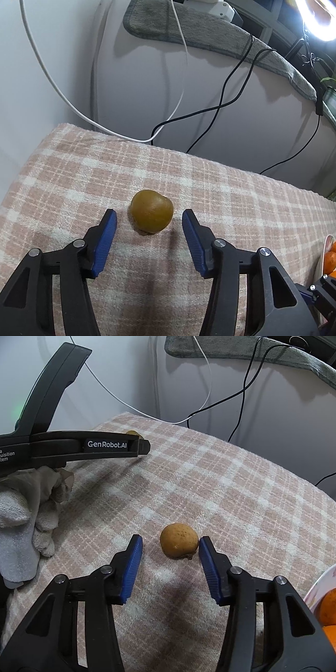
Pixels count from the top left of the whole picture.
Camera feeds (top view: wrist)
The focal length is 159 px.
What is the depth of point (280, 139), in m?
0.30
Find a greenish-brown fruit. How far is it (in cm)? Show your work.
Position in the image: (151, 215)
Edges: (131, 202), (170, 222)
Span in the image = √((170 - 131)² + (222 - 202)²) = 44 px
Real span ≈ 3.2 cm
Depth = focal length · real span / span in the image = 159 · 3.2 / 44 = 11.6 cm
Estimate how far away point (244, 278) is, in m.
0.10
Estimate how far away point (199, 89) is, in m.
0.26
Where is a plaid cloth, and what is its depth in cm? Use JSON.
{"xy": [243, 207], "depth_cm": 15.4}
